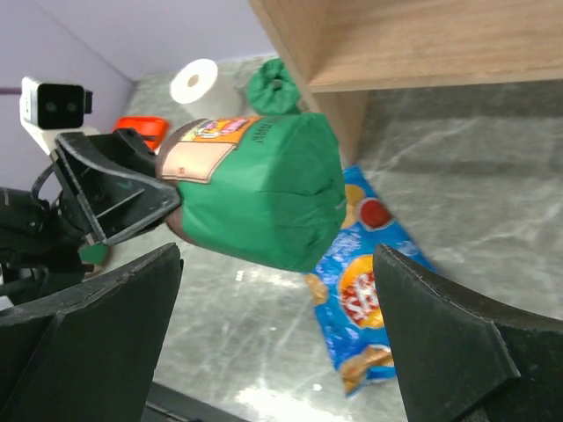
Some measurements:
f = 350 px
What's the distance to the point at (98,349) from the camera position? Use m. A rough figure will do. 0.09 meters
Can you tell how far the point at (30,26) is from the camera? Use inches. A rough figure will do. 30 inches
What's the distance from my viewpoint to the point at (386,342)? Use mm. 421 millimeters
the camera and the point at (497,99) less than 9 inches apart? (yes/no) no
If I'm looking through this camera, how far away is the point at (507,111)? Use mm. 516 millimeters
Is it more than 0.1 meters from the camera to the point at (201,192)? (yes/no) yes
